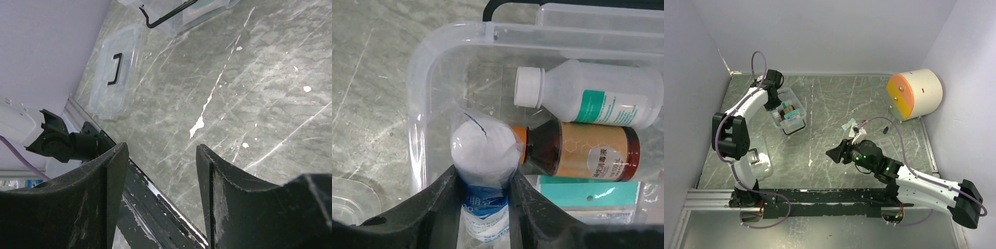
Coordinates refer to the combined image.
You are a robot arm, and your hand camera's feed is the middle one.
Operator: Across, is the white bottle at (596, 94) bigger than 20 mm?
Robot: yes
Operator: Tell me how long the white bottle at (596, 94) is, end to end. I need it in mm.
Robot: roughly 101 mm
Operator: How do the blue label at (486, 199) and the white bottle at (596, 94) compare, which is closer to the camera?
Robot: the blue label
Operator: How far from the camera would you say the brown bottle at (582, 150) is, in mm?
Robot: roughly 198 mm
